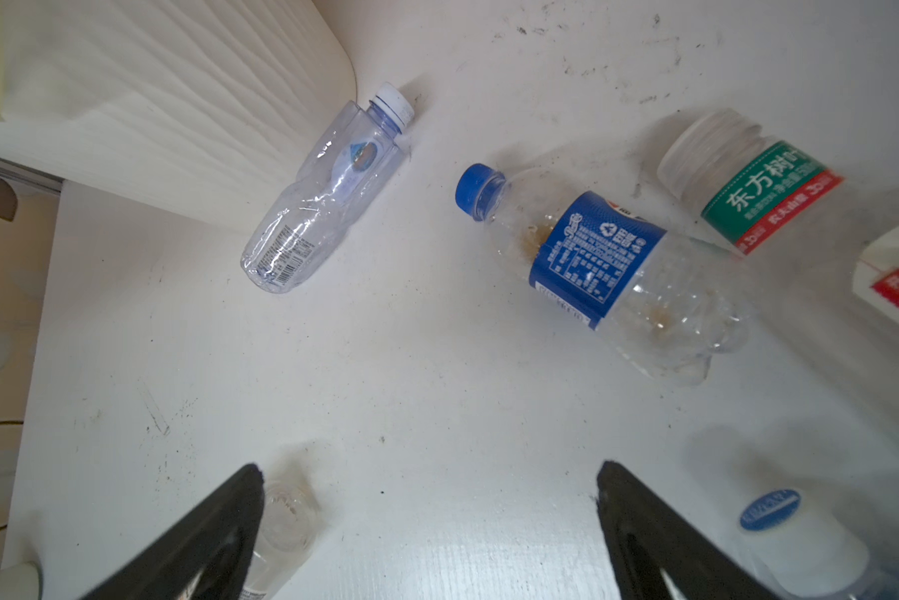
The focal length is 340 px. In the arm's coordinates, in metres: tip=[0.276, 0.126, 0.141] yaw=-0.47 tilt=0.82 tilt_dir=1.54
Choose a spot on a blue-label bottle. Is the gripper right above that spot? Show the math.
Blue-label bottle: pixel (600, 260)
Going straight down, the gripper lands at: (518, 433)
Offset right in the picture ≈ 0.054 m
Offset up in the picture ≈ 0.079 m
Picture right, in the arm's axes = (cos(yaw), sin(yaw)) = (cos(-0.47), sin(-0.47)) = (0.892, -0.453)
Picture up, in the arm's axes = (-sin(yaw), cos(yaw)) = (0.453, 0.892)
Move = offset right × picture right + offset up × picture up = 0.054 × (0.892, -0.453) + 0.079 × (0.453, 0.892) = (0.084, 0.046) m
New position = tip + move = (0.276, 0.126) + (0.084, 0.046) = (0.360, 0.172) m
Distance to move = √(0.084² + 0.046²) = 0.096 m
Lined up (within 0.02 m)? 0.096 ≥ 0.02, so no
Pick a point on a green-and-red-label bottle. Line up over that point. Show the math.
Green-and-red-label bottle: pixel (754, 191)
Going straight down, the gripper lands at: (518, 433)
Offset right in the picture ≈ 0.119 m
Offset up in the picture ≈ 0.104 m
Picture right, in the arm's axes = (cos(yaw), sin(yaw)) = (cos(-0.47), sin(-0.47)) = (0.892, -0.453)
Picture up, in the arm's axes = (-sin(yaw), cos(yaw)) = (0.453, 0.892)
Move = offset right × picture right + offset up × picture up = 0.119 × (0.892, -0.453) + 0.104 × (0.453, 0.892) = (0.153, 0.039) m
New position = tip + move = (0.276, 0.126) + (0.153, 0.039) = (0.429, 0.165) m
Distance to move = √(0.153² + 0.039²) = 0.158 m
Lined up to begin with (within 0.02 m)? 0.158 ≥ 0.02, so no
